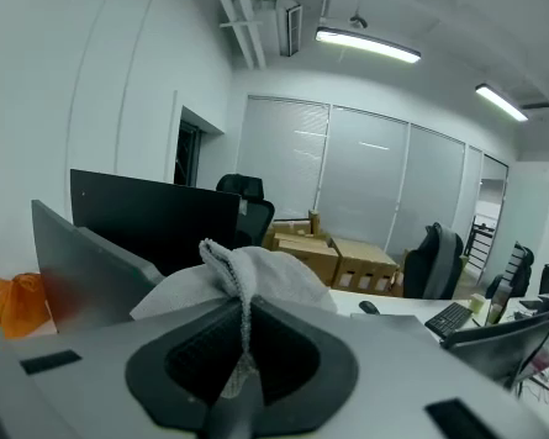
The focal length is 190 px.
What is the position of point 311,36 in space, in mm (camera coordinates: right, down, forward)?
(663, -2706, 2096)

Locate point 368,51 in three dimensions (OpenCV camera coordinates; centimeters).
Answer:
(151.2, -245.9, 210.0)

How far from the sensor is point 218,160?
2.578 meters

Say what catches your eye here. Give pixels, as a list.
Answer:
- cloth (243, 275)
- monitor (74, 262)

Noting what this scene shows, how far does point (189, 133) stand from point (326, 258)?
7.398 feet

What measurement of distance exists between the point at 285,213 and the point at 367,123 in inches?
68.18

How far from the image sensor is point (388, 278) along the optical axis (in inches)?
82.95

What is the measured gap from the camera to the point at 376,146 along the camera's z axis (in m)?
2.416

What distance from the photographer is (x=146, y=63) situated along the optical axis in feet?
2.658

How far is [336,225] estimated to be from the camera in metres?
2.696

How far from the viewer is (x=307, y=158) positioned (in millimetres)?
2532

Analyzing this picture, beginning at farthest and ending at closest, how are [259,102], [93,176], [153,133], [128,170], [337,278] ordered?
[259,102] → [337,278] → [153,133] → [128,170] → [93,176]

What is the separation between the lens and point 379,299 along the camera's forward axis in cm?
94.9

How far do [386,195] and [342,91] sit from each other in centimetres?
159.0

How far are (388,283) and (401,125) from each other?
2152mm

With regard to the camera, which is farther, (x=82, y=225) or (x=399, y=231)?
(x=399, y=231)

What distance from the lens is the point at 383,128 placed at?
7.727 feet

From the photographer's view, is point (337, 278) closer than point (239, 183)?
No
